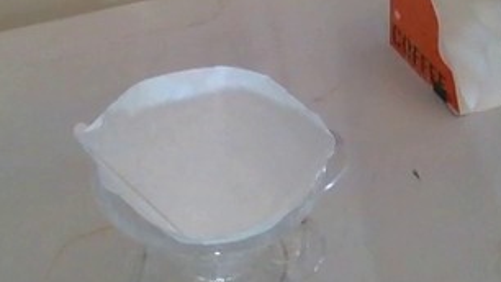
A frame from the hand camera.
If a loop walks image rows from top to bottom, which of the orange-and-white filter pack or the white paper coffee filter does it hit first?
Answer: The orange-and-white filter pack.
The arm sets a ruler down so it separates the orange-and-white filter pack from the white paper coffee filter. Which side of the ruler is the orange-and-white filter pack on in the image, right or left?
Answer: Right.
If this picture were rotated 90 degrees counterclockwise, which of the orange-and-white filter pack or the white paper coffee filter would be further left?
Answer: The orange-and-white filter pack.
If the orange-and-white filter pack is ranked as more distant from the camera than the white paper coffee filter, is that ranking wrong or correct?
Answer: Correct.
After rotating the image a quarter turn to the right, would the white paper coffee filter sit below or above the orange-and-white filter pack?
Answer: Above.
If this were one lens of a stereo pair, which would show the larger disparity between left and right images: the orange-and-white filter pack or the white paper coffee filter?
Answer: The white paper coffee filter.
